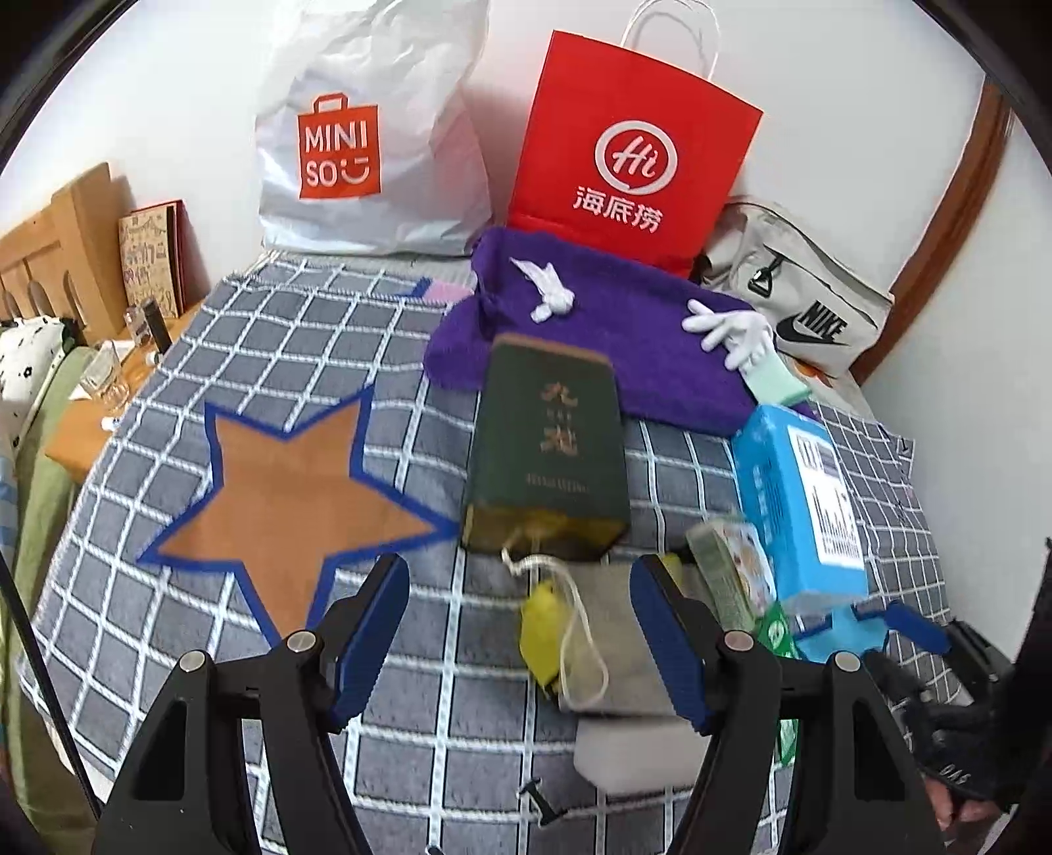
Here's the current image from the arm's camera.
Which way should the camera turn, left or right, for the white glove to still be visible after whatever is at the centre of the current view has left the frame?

right

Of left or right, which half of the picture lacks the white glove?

left

